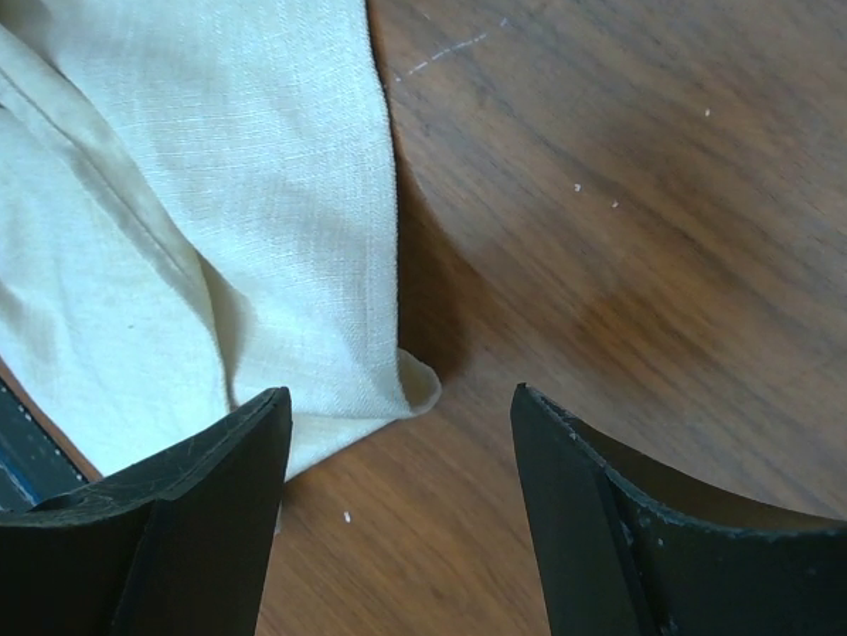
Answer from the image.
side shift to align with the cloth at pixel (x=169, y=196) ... Left: 8.5 centimetres
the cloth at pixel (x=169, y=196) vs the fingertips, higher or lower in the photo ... Higher
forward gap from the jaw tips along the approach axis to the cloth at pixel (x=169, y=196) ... 8.6 centimetres
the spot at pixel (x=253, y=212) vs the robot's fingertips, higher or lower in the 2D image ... Higher
